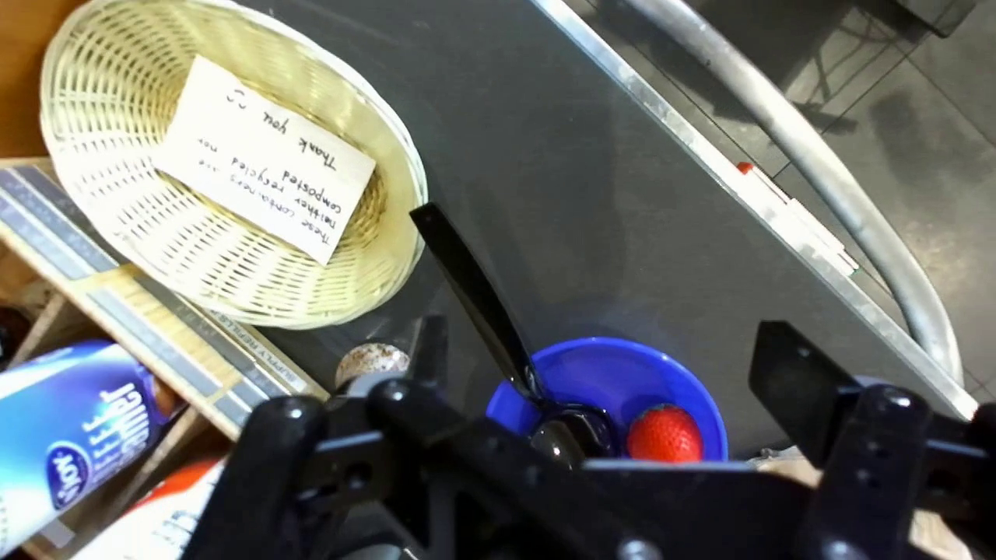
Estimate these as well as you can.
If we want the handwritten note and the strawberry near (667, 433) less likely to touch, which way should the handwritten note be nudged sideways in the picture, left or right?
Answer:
Left
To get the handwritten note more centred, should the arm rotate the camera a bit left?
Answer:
Yes
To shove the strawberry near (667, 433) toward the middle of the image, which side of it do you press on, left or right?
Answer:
Right
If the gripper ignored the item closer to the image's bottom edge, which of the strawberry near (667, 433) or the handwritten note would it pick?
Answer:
The handwritten note
